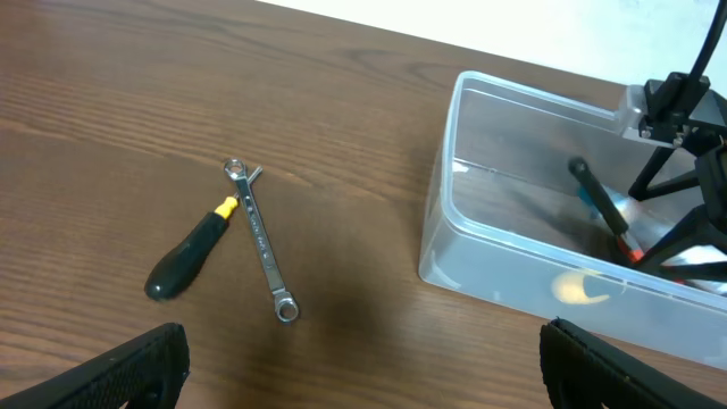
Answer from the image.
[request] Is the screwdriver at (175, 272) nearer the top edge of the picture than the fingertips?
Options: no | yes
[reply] yes
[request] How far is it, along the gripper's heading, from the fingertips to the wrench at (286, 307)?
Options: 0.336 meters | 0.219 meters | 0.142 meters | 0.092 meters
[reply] 0.142 meters
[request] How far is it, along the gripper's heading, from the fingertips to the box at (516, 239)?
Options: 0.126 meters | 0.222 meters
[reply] 0.126 meters
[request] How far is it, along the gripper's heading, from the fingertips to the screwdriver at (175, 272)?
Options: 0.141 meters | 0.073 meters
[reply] 0.141 meters
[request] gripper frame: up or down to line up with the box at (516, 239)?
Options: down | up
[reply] down
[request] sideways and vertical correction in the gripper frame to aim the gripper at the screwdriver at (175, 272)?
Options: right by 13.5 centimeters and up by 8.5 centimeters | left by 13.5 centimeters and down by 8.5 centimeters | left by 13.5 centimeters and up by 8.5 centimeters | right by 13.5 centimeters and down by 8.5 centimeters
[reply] left by 13.5 centimeters and down by 8.5 centimeters
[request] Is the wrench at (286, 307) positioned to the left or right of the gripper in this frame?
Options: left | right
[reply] left
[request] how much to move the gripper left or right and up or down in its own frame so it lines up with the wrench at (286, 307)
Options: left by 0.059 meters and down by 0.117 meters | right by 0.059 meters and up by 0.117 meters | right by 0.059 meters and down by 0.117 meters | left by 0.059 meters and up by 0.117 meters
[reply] left by 0.059 meters and down by 0.117 meters
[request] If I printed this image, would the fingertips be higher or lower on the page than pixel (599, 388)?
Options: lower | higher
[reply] higher
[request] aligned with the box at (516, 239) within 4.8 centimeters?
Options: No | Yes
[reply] No
